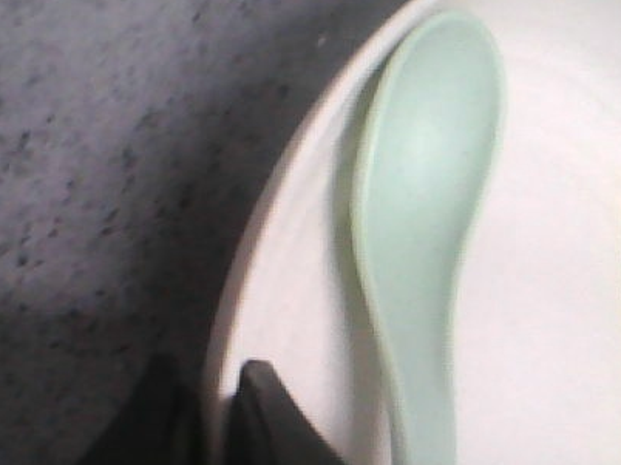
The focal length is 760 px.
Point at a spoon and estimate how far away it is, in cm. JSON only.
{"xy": [433, 119], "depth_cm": 17.5}
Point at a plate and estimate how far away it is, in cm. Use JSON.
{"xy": [609, 67], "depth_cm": 20.6}
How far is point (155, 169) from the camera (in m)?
0.158
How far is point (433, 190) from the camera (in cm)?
17.8
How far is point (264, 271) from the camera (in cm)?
14.9
